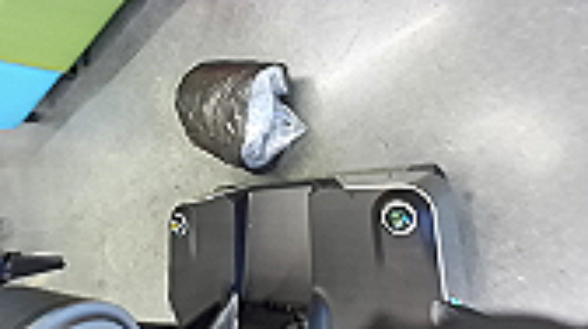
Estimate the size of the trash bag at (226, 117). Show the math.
Physical size ≈ 33.6 cm
Edges: (180, 117), (295, 117)
Size in the image = 295 - 180 = 115 px
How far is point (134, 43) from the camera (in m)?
1.329
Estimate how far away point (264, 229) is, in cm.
72.0
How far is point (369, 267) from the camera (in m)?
0.542
